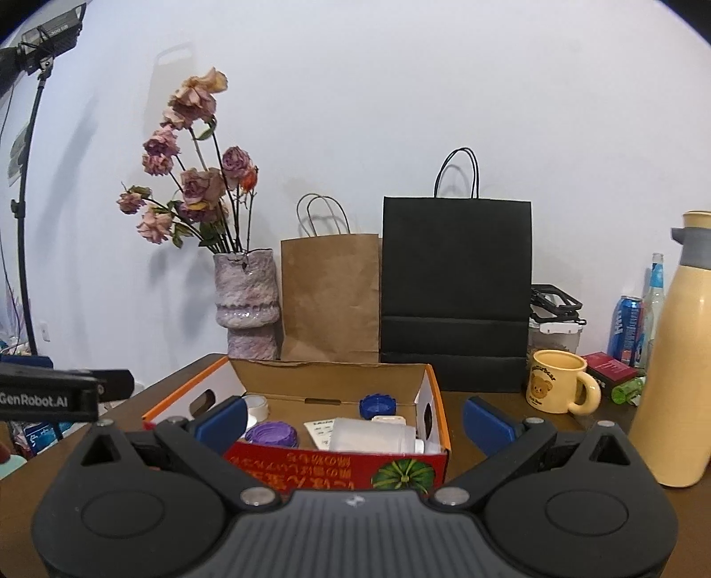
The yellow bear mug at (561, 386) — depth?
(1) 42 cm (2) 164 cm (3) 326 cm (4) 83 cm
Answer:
(1) 42 cm
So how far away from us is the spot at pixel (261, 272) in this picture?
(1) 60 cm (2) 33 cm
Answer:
(1) 60 cm
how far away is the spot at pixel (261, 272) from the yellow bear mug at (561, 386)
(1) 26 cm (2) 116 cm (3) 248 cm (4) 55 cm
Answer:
(4) 55 cm
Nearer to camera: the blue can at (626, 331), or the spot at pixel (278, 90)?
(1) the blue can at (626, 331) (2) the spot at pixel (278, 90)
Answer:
(1) the blue can at (626, 331)
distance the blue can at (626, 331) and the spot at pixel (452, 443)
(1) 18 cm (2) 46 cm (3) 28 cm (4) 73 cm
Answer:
(2) 46 cm
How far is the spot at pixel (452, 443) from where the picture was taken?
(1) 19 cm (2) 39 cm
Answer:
(2) 39 cm
